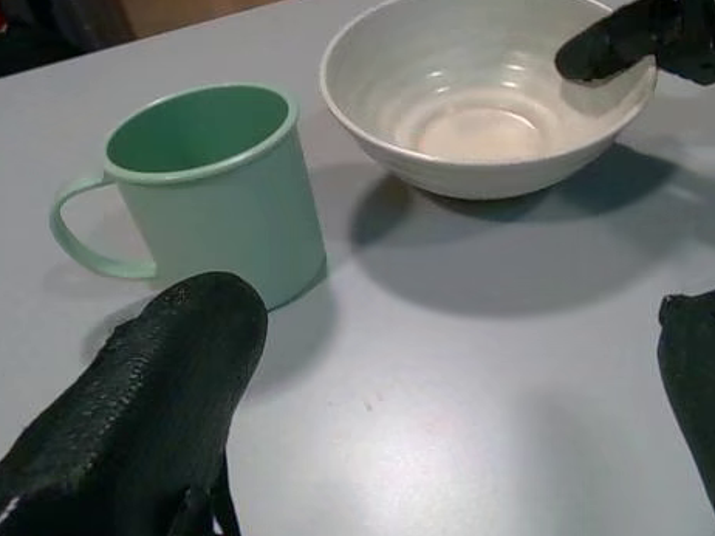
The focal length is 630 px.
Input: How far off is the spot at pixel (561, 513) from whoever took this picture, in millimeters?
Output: It's 207mm away.
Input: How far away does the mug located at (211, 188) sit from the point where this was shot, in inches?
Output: Roughly 9.7in.
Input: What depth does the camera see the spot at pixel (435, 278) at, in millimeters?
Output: It's roughly 299mm from the lens.
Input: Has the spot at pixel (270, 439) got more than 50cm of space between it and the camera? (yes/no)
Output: No.
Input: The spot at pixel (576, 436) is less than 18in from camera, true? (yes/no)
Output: Yes.
